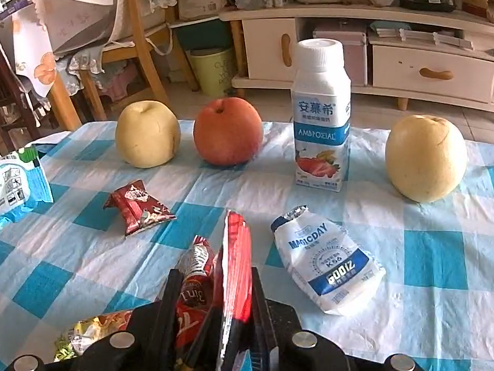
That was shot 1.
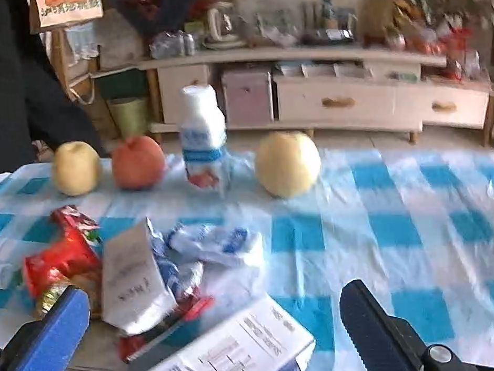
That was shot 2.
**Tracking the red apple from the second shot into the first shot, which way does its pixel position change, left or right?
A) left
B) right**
B)

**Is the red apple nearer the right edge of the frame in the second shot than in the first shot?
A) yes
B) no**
B)

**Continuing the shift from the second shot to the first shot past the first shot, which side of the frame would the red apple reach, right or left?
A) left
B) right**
B)

